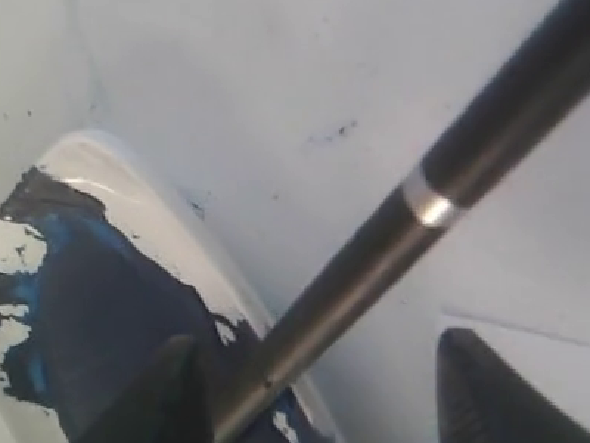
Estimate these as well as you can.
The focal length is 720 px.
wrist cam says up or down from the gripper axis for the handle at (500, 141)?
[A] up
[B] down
[A] up
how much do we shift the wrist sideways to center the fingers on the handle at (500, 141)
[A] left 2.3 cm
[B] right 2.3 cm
[B] right 2.3 cm
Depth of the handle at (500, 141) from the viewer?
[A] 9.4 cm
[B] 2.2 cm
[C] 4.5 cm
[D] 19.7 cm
[A] 9.4 cm
